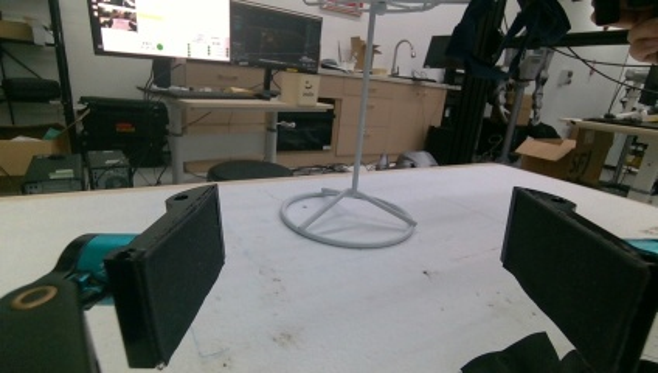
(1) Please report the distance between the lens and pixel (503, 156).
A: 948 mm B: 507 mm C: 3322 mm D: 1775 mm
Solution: C: 3322 mm
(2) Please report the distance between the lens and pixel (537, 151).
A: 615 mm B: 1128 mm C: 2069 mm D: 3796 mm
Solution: C: 2069 mm
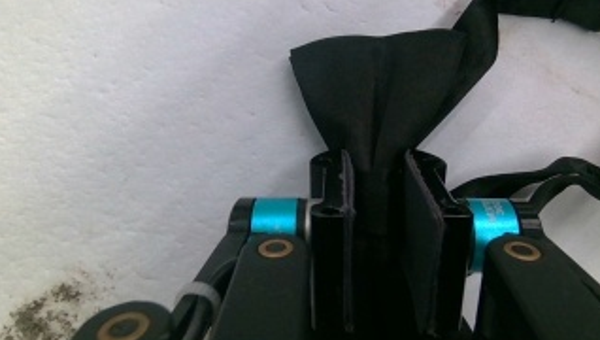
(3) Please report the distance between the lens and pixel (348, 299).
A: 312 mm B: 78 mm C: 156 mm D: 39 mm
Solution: B: 78 mm
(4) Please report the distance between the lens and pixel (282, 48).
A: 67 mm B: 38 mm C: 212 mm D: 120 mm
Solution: D: 120 mm
